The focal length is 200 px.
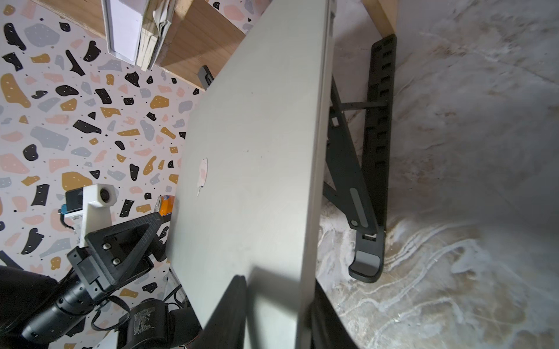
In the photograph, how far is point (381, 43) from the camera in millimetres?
257

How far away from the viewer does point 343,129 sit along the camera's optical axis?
16.6 cm

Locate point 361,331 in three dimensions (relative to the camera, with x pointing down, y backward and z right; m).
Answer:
(0.155, -0.210, 0.087)

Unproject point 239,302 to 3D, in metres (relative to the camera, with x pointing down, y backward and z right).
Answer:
(0.046, -0.075, -0.016)

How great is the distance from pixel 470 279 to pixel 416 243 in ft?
0.136

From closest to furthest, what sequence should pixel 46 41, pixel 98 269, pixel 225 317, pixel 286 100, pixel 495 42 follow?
pixel 225 317, pixel 286 100, pixel 495 42, pixel 98 269, pixel 46 41

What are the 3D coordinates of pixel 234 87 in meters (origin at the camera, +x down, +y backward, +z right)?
(-0.069, -0.167, -0.039)

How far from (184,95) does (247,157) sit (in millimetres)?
730

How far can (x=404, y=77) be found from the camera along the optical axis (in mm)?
235

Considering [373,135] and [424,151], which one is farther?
[373,135]

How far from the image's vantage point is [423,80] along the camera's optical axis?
0.218 metres

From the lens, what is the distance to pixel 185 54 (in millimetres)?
425

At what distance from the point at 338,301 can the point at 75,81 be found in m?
0.805

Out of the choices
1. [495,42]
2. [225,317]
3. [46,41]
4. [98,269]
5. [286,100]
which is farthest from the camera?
[46,41]

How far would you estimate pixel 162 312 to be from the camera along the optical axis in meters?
0.386

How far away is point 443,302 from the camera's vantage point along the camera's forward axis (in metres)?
0.171

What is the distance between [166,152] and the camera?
685mm

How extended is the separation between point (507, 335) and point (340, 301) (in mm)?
132

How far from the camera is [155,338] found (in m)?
0.344

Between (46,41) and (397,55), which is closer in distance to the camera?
(397,55)

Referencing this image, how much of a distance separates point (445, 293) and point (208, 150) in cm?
24.3

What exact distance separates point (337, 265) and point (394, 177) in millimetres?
118
